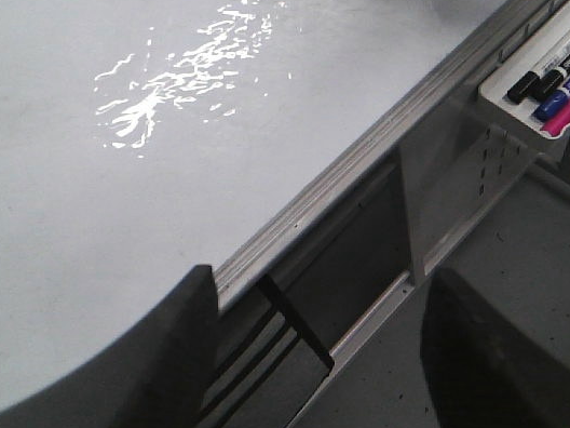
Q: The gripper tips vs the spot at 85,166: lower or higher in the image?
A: Lower
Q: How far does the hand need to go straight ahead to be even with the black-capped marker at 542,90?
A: Approximately 38.7 centimetres
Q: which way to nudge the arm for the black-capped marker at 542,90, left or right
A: Right
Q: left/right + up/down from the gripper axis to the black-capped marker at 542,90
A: Right: 21.1 centimetres and down: 4.8 centimetres
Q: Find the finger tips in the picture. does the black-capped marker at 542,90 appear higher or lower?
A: Higher
